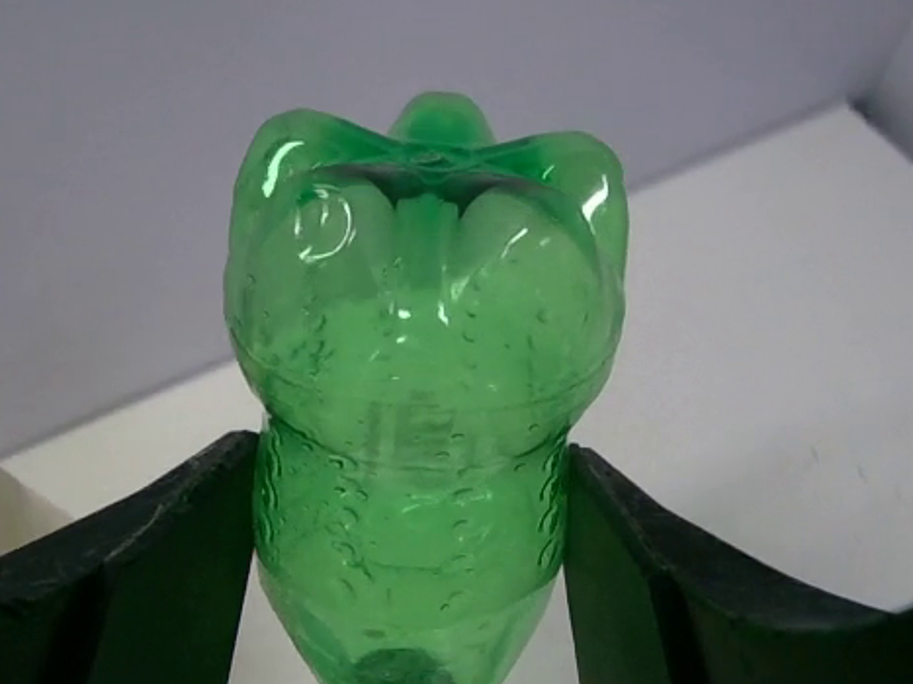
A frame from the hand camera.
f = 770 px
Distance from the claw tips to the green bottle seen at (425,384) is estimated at 1.7 inches.
